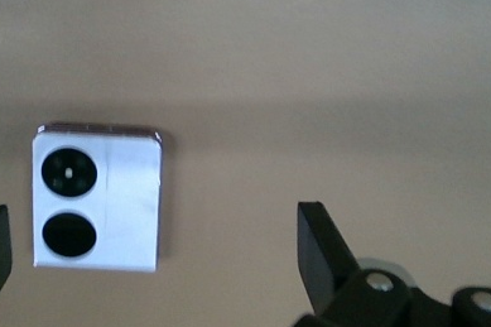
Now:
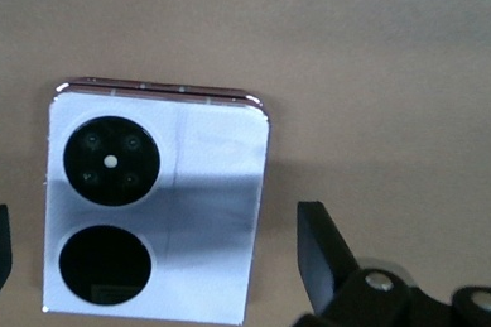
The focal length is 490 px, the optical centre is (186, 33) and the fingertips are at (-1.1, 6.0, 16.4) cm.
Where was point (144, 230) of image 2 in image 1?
[91, 214]
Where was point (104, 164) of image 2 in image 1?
[65, 174]
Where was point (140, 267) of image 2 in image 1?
[90, 236]
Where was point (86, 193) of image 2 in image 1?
[55, 191]
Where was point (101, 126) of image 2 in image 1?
[62, 153]
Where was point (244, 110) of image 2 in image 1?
[146, 142]
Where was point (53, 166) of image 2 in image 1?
[35, 175]
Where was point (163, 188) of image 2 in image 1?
[100, 188]
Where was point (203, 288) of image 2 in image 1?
[129, 249]
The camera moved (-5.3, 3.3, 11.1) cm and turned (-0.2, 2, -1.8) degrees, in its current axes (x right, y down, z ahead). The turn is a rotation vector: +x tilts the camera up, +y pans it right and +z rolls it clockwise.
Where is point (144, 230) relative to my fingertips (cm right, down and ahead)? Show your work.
Match in image 1: (91, 214)
Lens distortion: small
With the camera's turn undone = (91, 214) rotated by (0.2, -2, 1.8) degrees = (68, 210)
Disparity in x = 68 − 144 = -76 px
Pixels from centre = 68 − 186 = -118 px
Depth = (focal length × move right − pixels from centre × move ahead) ÷ disparity = (490 × (-5.3) − (-118) × 11.1) ÷ (-76) = (-2597 − (-1309.8)) ÷ (-76) = -1287.2 ÷ (-76) = 16.9 cm
Right of the camera = (x − centre x) × depth ÷ focal length = (144 − 186) × 16.9 ÷ 490 = -1.4 cm
Down from the camera = (y − centre y) × depth ÷ focal length = (230 − 33) × 16.9 ÷ 490 = 6.8 cm
Offset = (right, down, depth) − fingertips = (-1.4, 6.8, 16.9) − (-1.1, 6.0, 16.4) = (-0.3, 0.8, 0.5) cm
Between the fingers? maybe
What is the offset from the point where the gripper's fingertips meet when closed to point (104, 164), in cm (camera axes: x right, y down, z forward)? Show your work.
Match in image 1: (65, 174)
Lens distortion: small
With the camera's turn undone = (65, 174) rotated by (0.2, -2, 1.8) degrees = (42, 169)
Disparity in x = 42 − 104 = -62 px
Pixels from centre = 42 − 186 = -144 px
Depth = (focal length × move right − pixels from centre × move ahead) ÷ disparity = (490 × (-5.3) − (-144) × 11.1) ÷ (-62) = (-2597 − (-1598.4)) ÷ (-62) = -998.6 ÷ (-62) = 16.1 cm
Right of the camera = (x − centre x) × depth ÷ focal length = (104 − 186) × 16.1 ÷ 490 = -2.7 cm
Down from the camera = (y − centre y) × depth ÷ focal length = (164 − 33) × 16.1 ÷ 490 = 4.3 cm
Offset = (right, down, depth) − fingertips = (-2.7, 4.3, 16.1) − (-1.1, 6.0, 16.4) = (-1.6, -1.7, -0.3) cm
Between the fingers? maybe
